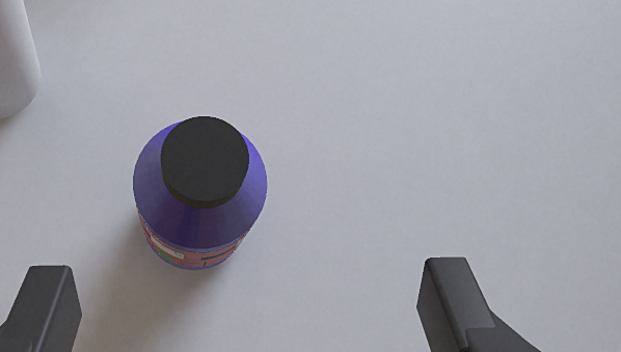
[INFO] camera-to-bottle at x=198, y=191 distance (cm): 20.1
[INFO] the spot at pixel x=211, y=248 camera range (cm): 23.3
[INFO] measured depth of the spot at pixel x=164, y=204 (cm): 21.8
